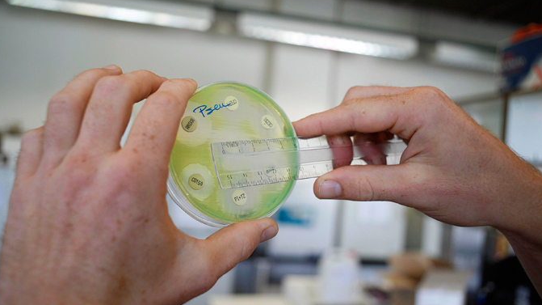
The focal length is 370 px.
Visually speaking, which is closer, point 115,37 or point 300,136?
point 300,136

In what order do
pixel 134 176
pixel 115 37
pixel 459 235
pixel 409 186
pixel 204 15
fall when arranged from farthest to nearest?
1. pixel 115 37
2. pixel 204 15
3. pixel 459 235
4. pixel 409 186
5. pixel 134 176

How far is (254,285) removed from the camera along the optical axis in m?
4.40

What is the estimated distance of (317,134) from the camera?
841 mm

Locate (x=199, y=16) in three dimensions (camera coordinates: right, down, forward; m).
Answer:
(-0.66, -1.25, 3.41)

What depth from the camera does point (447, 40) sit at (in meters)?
5.02

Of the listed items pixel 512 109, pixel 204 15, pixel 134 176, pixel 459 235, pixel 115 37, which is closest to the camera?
pixel 134 176

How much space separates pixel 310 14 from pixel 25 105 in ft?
11.4

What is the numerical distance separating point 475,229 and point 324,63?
3.02 m

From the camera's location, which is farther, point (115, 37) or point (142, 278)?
point (115, 37)

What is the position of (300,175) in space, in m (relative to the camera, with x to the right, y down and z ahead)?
(0.07, 0.05, 0.82)

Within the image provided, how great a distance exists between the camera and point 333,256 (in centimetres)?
276

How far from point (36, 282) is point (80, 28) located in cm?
436

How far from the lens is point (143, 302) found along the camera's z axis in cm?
55

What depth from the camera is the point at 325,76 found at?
4929 mm

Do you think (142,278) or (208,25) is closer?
(142,278)

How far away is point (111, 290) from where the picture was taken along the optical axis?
52cm

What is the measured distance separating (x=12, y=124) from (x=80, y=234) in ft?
14.1

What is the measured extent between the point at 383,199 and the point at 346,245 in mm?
4427

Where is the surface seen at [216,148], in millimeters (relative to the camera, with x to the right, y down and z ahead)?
(-107, -8, 735)

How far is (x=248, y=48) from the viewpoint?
4723mm

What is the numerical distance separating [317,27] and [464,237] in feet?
7.44

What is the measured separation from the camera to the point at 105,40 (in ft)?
13.8
